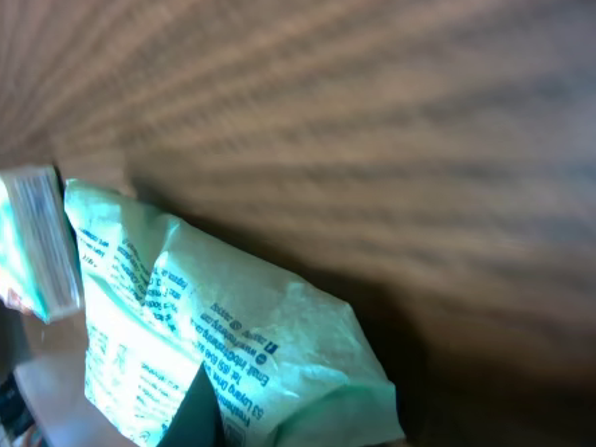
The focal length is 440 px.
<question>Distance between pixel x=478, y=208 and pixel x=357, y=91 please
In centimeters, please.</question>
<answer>2.7 cm.</answer>
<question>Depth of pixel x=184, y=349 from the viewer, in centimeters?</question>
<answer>9.0 cm.</answer>
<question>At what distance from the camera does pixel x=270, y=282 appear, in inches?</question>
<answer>3.5 in.</answer>
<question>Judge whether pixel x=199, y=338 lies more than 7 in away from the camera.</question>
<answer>No.</answer>
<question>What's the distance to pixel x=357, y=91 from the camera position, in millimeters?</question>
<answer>73 mm.</answer>
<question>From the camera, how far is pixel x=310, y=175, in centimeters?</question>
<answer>8.6 cm.</answer>
